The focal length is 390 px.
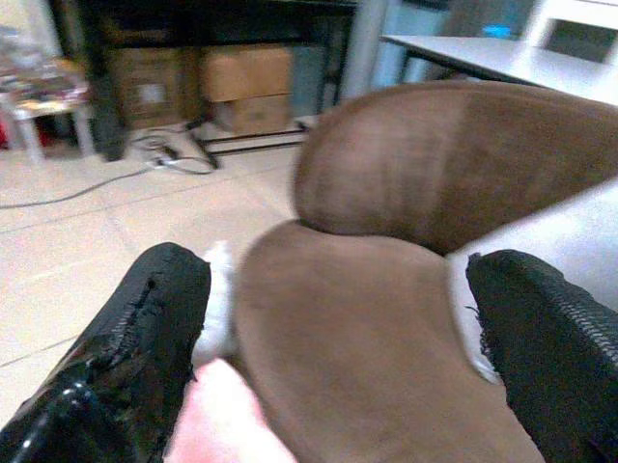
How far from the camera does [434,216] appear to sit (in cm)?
85.5

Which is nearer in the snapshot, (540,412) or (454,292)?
(540,412)

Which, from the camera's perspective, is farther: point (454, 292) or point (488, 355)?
point (454, 292)

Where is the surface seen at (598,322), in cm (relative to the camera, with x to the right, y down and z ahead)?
(4.8, 1.5, 6.6)

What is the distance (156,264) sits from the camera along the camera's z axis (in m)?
0.087

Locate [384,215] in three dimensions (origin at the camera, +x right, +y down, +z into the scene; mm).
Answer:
(163, -30, 874)

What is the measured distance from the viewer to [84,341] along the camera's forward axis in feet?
0.197

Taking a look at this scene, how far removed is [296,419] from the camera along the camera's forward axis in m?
0.532

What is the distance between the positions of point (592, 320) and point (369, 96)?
840 mm

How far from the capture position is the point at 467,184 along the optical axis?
80.5 cm

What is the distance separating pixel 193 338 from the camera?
3.26 inches

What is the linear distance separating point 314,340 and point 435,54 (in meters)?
0.815

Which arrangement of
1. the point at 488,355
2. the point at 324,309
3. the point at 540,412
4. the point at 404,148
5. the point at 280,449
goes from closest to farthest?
the point at 540,412 < the point at 488,355 < the point at 280,449 < the point at 324,309 < the point at 404,148

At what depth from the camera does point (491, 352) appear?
95 mm

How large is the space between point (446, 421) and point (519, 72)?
2.716ft

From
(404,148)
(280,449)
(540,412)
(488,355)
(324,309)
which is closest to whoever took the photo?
(540,412)

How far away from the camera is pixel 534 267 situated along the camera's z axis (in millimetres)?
84

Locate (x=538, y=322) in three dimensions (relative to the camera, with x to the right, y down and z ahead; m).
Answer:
(0.043, 0.017, 0.074)

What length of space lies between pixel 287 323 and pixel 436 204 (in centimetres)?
42.4

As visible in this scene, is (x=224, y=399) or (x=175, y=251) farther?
(x=224, y=399)

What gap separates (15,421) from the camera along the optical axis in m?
0.052

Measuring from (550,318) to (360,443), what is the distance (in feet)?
1.653

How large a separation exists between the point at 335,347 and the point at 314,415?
106mm
